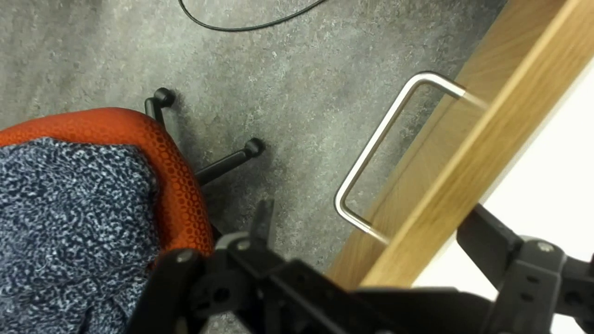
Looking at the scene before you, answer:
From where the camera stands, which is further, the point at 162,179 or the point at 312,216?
the point at 312,216

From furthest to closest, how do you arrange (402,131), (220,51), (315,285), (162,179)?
(220,51)
(402,131)
(162,179)
(315,285)

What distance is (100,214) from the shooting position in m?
0.560

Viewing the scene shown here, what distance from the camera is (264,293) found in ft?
0.314

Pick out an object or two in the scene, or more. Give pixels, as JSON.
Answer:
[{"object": "metal bar handle", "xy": [376, 141]}]

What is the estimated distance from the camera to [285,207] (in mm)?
1082

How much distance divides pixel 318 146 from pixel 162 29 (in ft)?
2.032

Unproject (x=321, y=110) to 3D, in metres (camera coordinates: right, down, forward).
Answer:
(0.067, -0.166, 0.990)

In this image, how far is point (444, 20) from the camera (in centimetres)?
85.6

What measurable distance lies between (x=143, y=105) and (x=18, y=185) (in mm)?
637

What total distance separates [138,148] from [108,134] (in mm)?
55

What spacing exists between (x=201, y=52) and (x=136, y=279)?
711mm

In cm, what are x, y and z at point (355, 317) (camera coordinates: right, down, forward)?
(1.3, 3.3, 7.5)

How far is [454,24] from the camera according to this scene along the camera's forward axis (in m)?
0.851

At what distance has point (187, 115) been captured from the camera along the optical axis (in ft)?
3.665

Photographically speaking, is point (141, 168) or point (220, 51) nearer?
point (141, 168)

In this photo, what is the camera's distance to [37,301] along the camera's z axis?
55.9 cm

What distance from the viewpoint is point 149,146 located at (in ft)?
2.015
